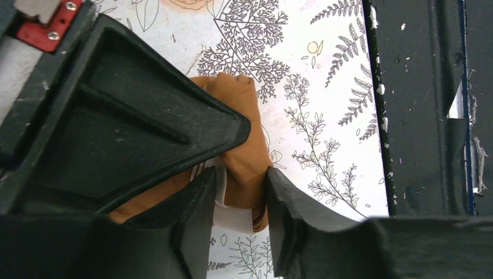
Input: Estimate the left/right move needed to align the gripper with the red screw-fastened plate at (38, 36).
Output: Just about 5.4 cm left.
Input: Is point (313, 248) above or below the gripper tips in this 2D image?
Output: Point (313, 248) appears below the gripper tips in the 2D image.
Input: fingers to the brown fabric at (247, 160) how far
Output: The brown fabric at (247, 160) is 1.9 cm away.
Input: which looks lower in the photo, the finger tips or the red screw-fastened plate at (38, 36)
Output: In the photo, the finger tips appear lower than the red screw-fastened plate at (38, 36).
